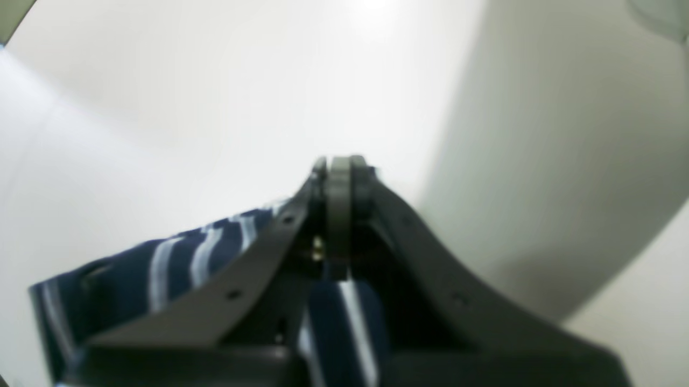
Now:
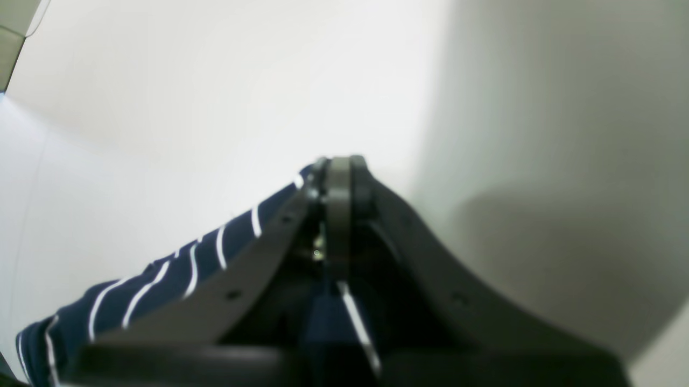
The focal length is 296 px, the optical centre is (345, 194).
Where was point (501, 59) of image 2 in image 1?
[495, 109]
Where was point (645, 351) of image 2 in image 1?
[571, 310]
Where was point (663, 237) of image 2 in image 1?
[586, 238]
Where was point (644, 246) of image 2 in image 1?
[574, 243]
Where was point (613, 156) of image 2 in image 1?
[560, 184]
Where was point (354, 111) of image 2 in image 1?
[383, 126]
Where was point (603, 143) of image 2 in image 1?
[554, 175]
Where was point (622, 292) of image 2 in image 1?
[560, 272]
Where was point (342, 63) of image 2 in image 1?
[375, 87]
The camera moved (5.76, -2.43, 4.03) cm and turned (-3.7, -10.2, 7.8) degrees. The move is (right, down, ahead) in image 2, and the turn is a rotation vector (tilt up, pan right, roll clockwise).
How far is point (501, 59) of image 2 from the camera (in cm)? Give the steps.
In image 1: (495, 109)
Lens distortion: small
Without the rotation = (495, 109) rotated by (3.7, 10.2, -7.8) degrees = (557, 50)
Parallax in x = 557 - 501 = 56 px
Pixels from centre = 557 - 345 = 212 px
Depth = (focal length × move right - pixels from centre × move ahead) / parallax = (296 × 5.76 - 212 × 4.03) / 56 = (1704.96 - 854.36) / 56 = 850.6 / 56 = 15.2 cm
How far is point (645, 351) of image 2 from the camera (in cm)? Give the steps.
In image 1: (571, 310)
Lens distortion: too large to triangulate
Depth by eye ≈ 11.8 cm
